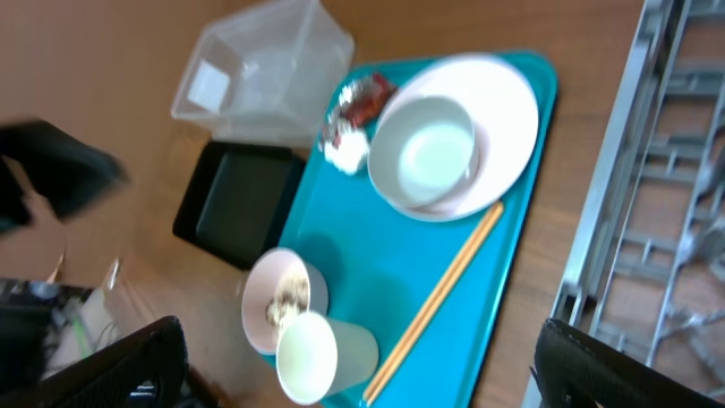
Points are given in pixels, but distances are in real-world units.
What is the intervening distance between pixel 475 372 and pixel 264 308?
270mm

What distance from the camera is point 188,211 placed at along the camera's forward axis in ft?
2.23

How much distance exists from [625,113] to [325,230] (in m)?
0.35

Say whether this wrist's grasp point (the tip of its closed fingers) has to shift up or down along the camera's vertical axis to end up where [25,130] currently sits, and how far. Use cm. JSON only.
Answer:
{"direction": "up", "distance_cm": 7.8}

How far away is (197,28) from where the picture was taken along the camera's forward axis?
2.854 ft

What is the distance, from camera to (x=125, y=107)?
80.8 cm

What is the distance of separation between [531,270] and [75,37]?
0.90 metres

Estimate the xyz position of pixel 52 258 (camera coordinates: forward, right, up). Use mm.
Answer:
(776, -653, -120)

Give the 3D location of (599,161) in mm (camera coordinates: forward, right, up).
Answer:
(227, 150, 26)

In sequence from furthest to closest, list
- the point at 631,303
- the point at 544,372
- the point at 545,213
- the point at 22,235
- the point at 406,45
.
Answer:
the point at 22,235, the point at 406,45, the point at 545,213, the point at 631,303, the point at 544,372

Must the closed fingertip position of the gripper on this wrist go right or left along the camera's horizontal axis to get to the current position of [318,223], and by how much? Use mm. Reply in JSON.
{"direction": "left", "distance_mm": 54}

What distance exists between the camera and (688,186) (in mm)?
271

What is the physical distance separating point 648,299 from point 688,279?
0.03 m

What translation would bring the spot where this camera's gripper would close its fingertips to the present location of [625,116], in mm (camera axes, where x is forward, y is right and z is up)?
(131, 165, 88)

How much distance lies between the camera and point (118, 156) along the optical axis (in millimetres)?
819

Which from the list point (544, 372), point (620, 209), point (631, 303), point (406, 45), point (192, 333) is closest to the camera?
point (544, 372)

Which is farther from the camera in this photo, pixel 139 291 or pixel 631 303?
pixel 139 291

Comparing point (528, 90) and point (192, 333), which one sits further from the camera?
point (192, 333)

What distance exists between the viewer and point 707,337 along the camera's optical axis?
0.24 m

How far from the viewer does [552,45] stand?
0.38 metres

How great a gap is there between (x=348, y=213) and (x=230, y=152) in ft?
1.10

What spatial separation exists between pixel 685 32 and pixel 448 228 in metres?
0.26

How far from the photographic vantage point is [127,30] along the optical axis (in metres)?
0.78

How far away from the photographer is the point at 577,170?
0.33 meters

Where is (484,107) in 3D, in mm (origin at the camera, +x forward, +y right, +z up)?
(389, 133, 101)

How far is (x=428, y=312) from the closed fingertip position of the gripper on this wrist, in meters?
0.29

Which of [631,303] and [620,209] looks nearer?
[620,209]
